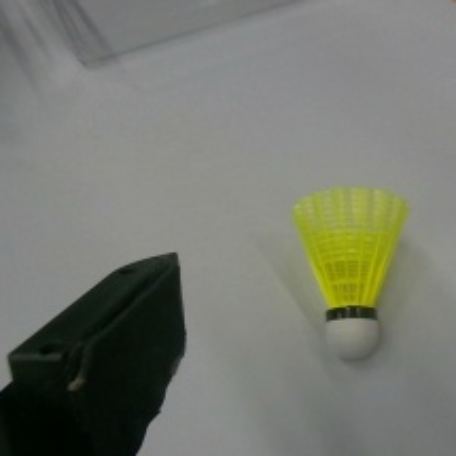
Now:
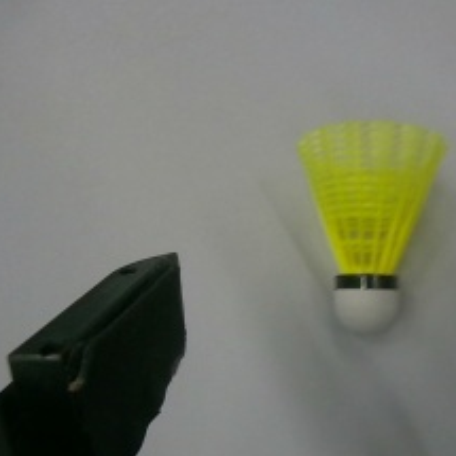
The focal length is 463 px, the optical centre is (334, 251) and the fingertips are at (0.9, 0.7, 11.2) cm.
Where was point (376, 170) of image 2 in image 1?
[356, 224]
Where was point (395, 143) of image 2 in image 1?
[370, 203]
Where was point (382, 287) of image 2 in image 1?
[365, 317]
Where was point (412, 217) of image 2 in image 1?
[386, 261]
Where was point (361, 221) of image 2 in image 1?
[346, 264]
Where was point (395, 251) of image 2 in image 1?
[374, 288]
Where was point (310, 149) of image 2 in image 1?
[304, 211]
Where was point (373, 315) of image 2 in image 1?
[358, 340]
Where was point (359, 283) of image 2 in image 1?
[345, 313]
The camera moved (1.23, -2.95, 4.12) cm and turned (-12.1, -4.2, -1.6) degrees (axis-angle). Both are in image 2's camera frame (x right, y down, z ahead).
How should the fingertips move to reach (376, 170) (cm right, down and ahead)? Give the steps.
Same point in image 1: (356, 224)
Lens distortion: small
Without the rotation = (356, 224) rotated by (12.1, 4.2, 1.6) degrees = (394, 124)
Disparity in y = 124 - 170 = -46 px
Pixels from centre = 124 - 251 = -127 px
Depth = (focal length * move down - pixels from centre * move ahead) / disparity = (463 * (-2.95) - (-127) * 4.12) / (-46) = (-1365.85 - (-523.24)) / (-46) = -842.61 / (-46) = 18.3 cm
Right of the camera = (x - centre x) * depth / focal length = (376 - 334) * 18.3 / 463 = 1.7 cm
Down from the camera = (y - centre y) * depth / focal length = (170 - 251) * 18.3 / 463 = -3.2 cm
Offset = (right, down, depth) - fingertips = (1.7, -3.2, 18.3) - (0.9, 0.7, 11.2) = (0.8, -3.9, 7.1) cm
Between the fingers? no
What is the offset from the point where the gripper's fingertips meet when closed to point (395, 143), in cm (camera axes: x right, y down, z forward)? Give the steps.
Same point in image 1: (370, 203)
Lens distortion: small
Without the rotation = (370, 203) rotated by (12.1, 4.2, 1.6) degrees = (410, 101)
Disparity in y = 101 - 143 = -42 px
Pixels from centre = 101 - 251 = -150 px
Depth = (focal length * move down - pixels from centre * move ahead) / disparity = (463 * (-2.95) - (-150) * 4.12) / (-42) = (-1365.85 - (-618)) / (-42) = -747.85 / (-42) = 17.8 cm
Right of the camera = (x - centre x) * depth / focal length = (395 - 334) * 17.8 / 463 = 2.3 cm
Down from the camera = (y - centre y) * depth / focal length = (143 - 251) * 17.8 / 463 = -4.2 cm
Offset = (right, down, depth) - fingertips = (2.3, -4.2, 17.8) - (0.9, 0.7, 11.2) = (1.4, -4.9, 6.6) cm
Between the fingers? no
